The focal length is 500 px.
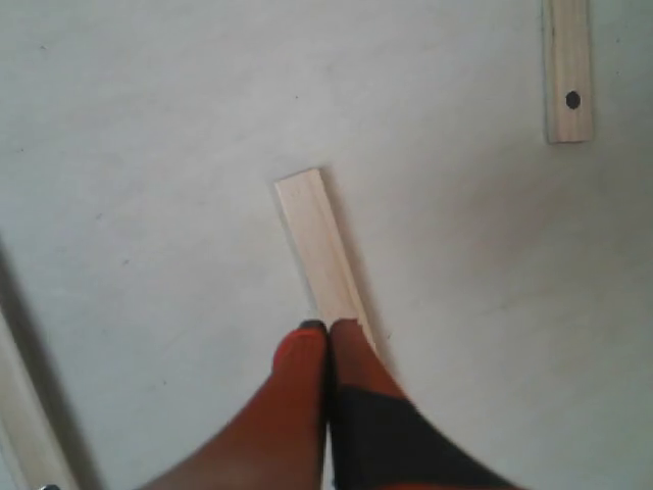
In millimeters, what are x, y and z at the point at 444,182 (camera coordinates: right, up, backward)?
(49, 16, -206)

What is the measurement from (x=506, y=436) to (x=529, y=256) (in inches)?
3.05

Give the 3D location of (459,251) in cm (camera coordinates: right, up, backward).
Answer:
(5.6, -1.2, -20.9)

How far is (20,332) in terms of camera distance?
173 mm

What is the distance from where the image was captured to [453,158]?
20.7 centimetres

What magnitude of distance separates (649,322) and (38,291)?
0.830 feet

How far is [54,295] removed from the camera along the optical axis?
0.175 meters

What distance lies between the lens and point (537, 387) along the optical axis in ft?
0.719

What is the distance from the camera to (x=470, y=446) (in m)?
0.213

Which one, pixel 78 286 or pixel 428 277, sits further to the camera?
pixel 428 277

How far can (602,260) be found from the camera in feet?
0.733

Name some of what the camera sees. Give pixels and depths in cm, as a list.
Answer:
- worktop (153, 153): 18.1 cm
- holed stick (567, 61): 21.1 cm
- plain stick (318, 239): 19.5 cm

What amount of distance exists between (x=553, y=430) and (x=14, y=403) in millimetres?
213

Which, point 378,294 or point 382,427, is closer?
point 382,427

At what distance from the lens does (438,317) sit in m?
0.208

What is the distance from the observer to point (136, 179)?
0.591 feet

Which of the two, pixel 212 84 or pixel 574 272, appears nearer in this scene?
pixel 212 84

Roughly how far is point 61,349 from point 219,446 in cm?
13.4
